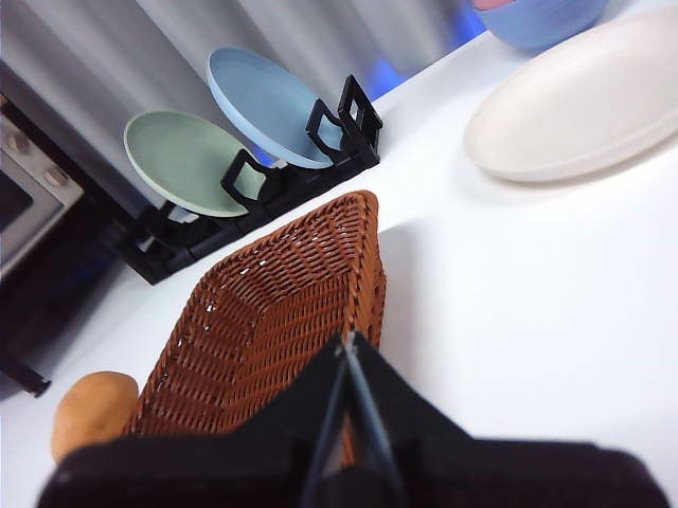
hand lateral shift for the cream plate at (572, 101) - right by 0.195 m
hand lateral shift for the potato at (93, 414) - left by 0.196 m
the potato at (93, 414) forward distance from tips along the tool axis - 0.195 m
Image up/down needed from the gripper's centerline for the cream plate at (572, 101) - up
jaw tips to the cream plate at (572, 101) forward along the tool axis - 0.332 m
